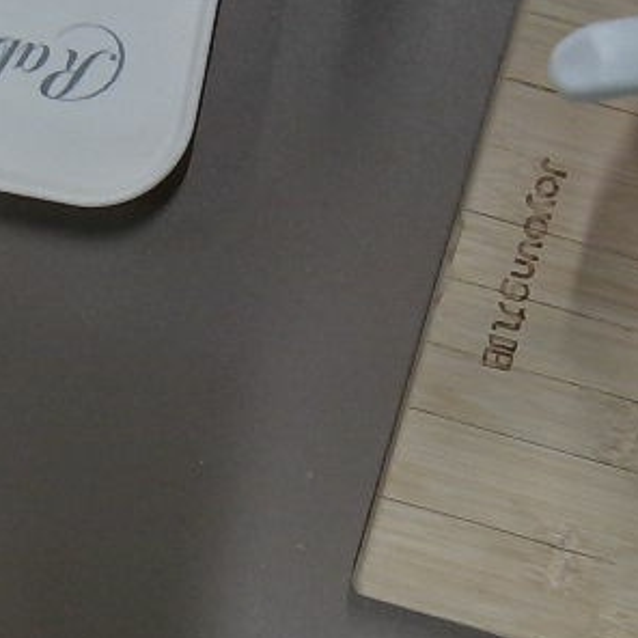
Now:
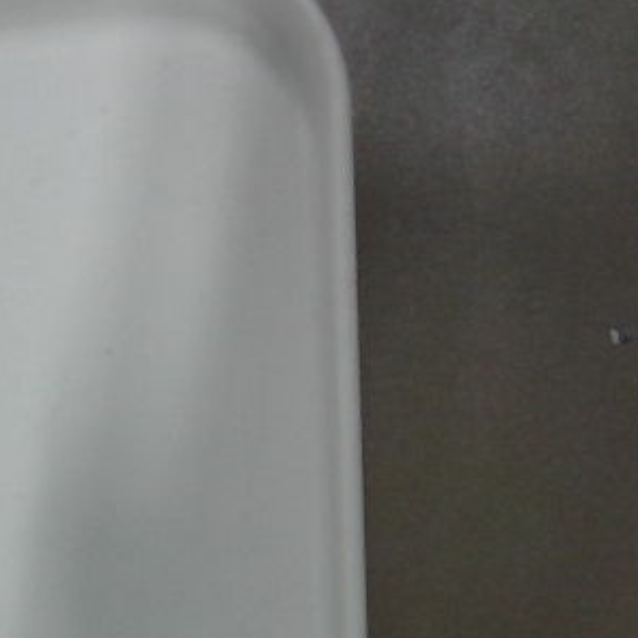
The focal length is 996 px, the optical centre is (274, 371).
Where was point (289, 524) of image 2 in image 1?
out of view
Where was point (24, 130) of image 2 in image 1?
out of view
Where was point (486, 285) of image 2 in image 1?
out of view
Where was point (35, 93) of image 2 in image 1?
out of view
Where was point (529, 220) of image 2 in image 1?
out of view
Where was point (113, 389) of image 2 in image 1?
out of view
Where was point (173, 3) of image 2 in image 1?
out of view
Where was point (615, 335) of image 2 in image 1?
out of view
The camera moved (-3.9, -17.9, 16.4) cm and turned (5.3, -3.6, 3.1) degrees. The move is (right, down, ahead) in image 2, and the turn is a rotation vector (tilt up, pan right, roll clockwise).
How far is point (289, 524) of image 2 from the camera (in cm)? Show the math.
Match in image 1: out of view, so can't triangulate
Depth by eye ≈ 19.0 cm
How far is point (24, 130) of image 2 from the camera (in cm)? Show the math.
Match in image 1: out of view, so can't triangulate
Depth by eye ≈ 19.8 cm
